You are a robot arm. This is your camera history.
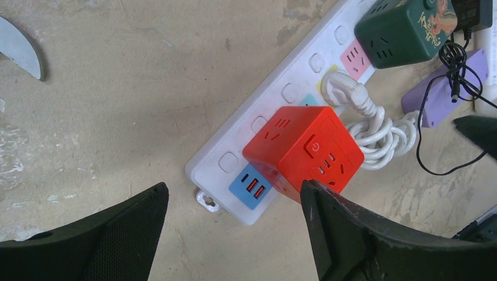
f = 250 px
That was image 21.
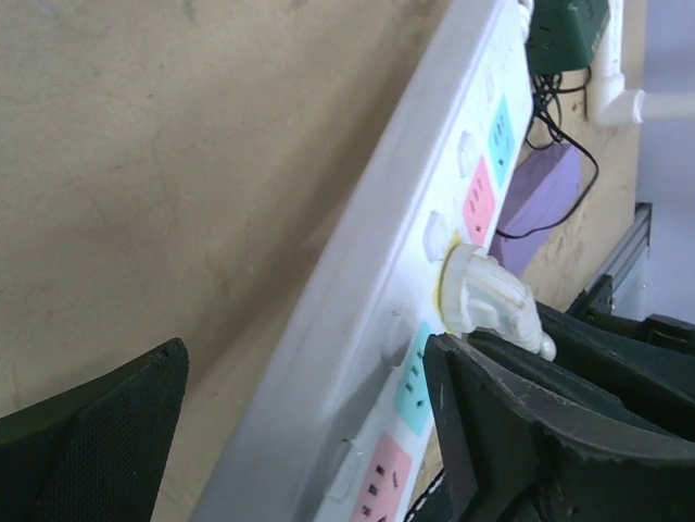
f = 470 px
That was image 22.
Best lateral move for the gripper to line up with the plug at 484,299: right.
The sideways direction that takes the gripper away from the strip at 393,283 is left.
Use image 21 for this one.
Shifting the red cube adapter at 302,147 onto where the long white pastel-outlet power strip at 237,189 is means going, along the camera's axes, 47 millimeters to the left, 37 millimeters down and 47 millimeters forward.
